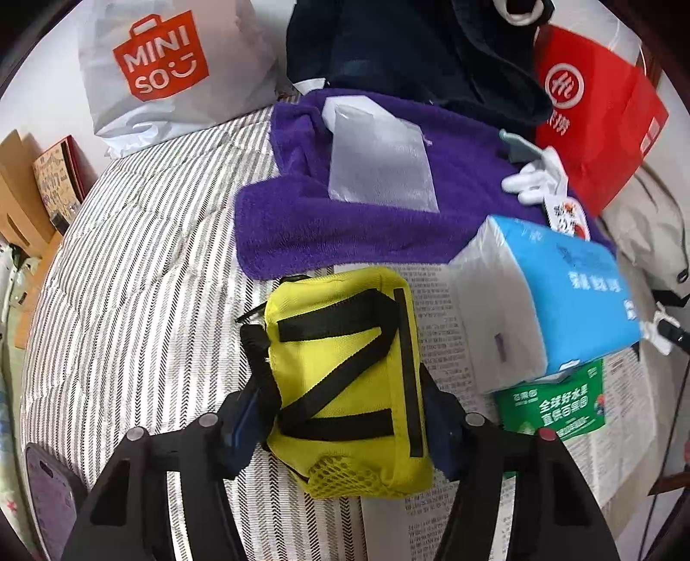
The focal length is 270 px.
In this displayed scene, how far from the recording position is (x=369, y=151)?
168 mm

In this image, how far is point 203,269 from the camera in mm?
151

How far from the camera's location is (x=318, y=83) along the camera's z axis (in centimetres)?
23.8

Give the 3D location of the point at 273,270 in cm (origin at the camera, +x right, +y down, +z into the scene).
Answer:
(-3.9, -1.7, 14.9)

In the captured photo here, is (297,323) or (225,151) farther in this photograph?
(225,151)

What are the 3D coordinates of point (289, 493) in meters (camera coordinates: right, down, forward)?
(-0.024, 0.090, 0.097)

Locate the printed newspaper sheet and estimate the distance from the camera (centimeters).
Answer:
(435, 302), 15.6 centimeters

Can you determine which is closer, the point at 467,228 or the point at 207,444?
the point at 207,444

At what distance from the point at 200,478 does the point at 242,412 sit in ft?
0.104

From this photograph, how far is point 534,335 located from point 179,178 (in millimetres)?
284

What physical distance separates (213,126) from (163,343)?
26.5 centimetres

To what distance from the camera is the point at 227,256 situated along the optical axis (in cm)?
15.7

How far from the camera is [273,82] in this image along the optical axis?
0.253m

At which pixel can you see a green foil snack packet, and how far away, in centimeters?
[556, 406], 11.9 centimeters

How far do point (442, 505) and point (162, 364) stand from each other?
0.548 feet

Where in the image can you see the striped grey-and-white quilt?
(142,276)

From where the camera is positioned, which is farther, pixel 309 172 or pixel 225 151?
pixel 225 151

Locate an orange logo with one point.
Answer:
[167, 69]

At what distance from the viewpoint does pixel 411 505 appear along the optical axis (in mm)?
97

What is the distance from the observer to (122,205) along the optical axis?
17.3 centimetres

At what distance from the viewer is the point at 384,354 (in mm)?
105

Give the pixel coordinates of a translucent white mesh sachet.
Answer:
(379, 164)

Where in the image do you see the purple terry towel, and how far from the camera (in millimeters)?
[302,225], 133 millimeters
